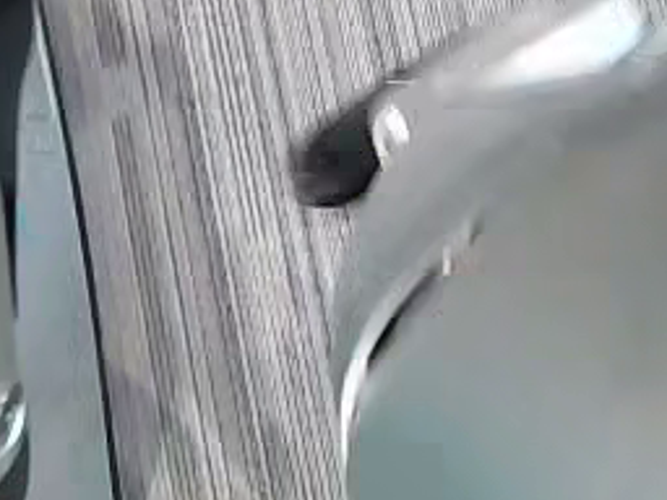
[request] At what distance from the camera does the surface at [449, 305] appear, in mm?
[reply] 158
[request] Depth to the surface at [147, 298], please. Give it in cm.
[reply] 67.0
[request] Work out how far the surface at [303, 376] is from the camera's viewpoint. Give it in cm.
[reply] 62.9
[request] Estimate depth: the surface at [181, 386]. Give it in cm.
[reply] 66.1
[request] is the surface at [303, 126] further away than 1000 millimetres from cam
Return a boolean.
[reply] False
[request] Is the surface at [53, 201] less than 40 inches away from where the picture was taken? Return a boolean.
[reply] True
